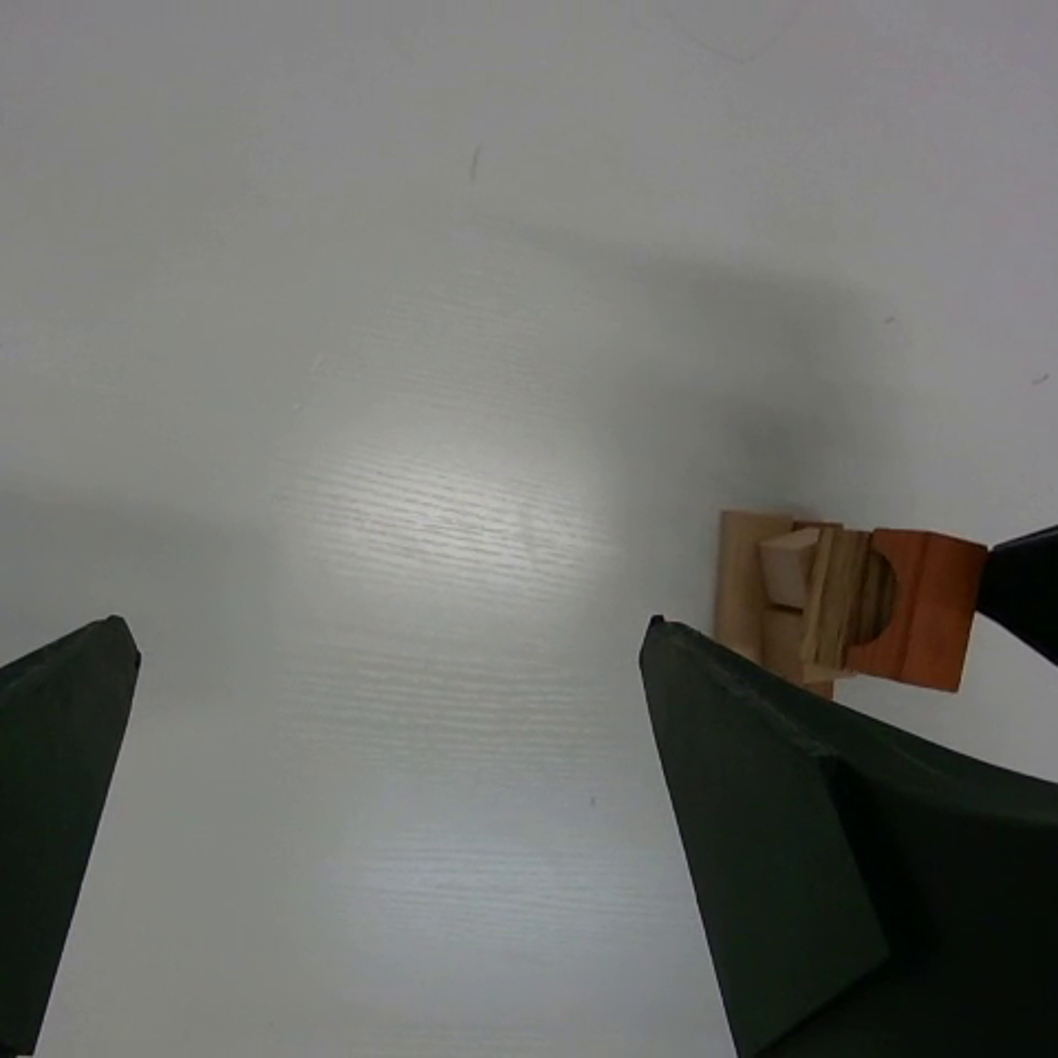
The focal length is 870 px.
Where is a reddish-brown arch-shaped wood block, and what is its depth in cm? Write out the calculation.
Location: (922, 649)
Endpoints: (901, 679), (931, 535)
Size in pixels = √((931 - 901)² + (679 - 535)²) = 147 px
Physical size ≈ 5.7 cm
Depth = focal length · physical size / size in pixels = 870 · 5.7 / 147 = 33.7 cm
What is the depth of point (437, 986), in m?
0.39
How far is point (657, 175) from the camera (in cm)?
40.5
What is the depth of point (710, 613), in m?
0.42
